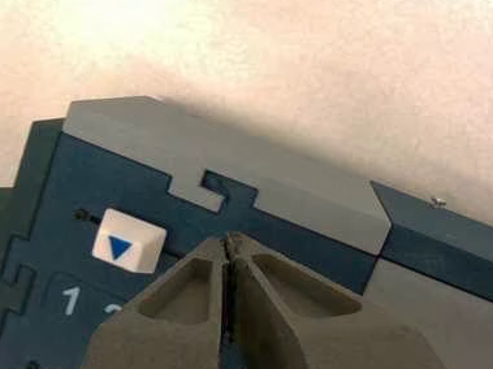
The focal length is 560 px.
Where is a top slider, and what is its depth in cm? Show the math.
Location: (130, 242)
Opposite edges: (98, 231), (159, 255)
Size in the image = sqrt((159 - 98)^2 + (255 - 231)^2) = 66 px
True size: about 1.9 cm
Depth = focal length * true size / size in the image = 560 * 1.9 / 66 = 16.1 cm
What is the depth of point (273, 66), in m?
0.240
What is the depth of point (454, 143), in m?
0.227
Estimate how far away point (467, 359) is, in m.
0.152
